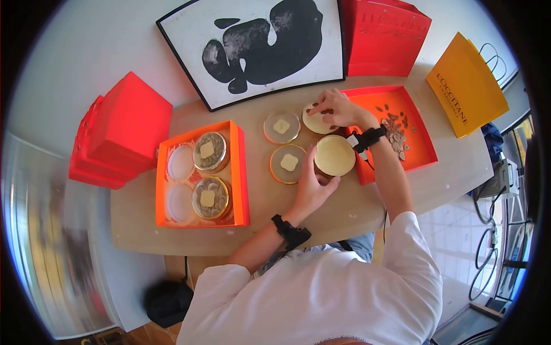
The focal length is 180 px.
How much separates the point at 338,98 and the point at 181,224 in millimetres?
555

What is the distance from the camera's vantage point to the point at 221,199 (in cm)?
43.1

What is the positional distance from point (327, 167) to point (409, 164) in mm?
282

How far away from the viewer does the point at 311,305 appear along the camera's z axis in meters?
0.194

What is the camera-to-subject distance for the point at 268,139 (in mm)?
515

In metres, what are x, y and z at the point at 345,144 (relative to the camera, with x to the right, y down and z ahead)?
(0.198, -0.087, 0.429)

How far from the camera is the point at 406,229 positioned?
0.857ft

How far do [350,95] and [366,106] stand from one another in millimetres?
65

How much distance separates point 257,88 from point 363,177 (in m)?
0.419

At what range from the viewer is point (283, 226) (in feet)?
1.306

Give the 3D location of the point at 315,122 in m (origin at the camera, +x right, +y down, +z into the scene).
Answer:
(0.127, -0.157, 0.469)

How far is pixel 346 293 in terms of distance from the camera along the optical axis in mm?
206

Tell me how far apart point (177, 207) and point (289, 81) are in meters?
0.540

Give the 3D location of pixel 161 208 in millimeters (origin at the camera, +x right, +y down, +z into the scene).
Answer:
(-346, 96, 479)

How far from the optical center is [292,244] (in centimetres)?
42.0

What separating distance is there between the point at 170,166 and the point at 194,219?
8.23 inches

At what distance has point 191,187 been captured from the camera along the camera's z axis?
486mm

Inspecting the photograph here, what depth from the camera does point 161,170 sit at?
50.0 centimetres
